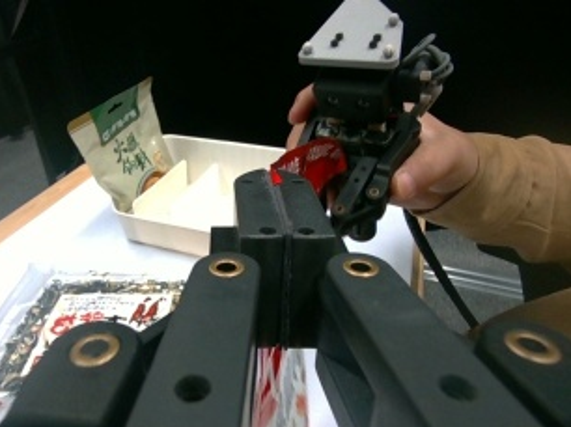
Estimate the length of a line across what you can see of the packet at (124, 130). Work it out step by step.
True span ~ 11.7 cm
Opposite edges: (108, 101), (153, 181)
Apparent span = sqrt((153 - 108)**2 + (181 - 101)**2) = 92 px
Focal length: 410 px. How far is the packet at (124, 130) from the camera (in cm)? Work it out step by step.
Distance from the camera = focal length * true span / apparent span = 410 * 11.7 / 92 = 52.1 cm
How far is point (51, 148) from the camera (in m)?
1.57
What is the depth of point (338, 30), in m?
0.24
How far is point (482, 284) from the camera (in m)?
1.37
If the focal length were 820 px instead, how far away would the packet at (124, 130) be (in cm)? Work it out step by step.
Distance from the camera = focal length * true span / apparent span = 820 * 11.7 / 92 = 104.3 cm
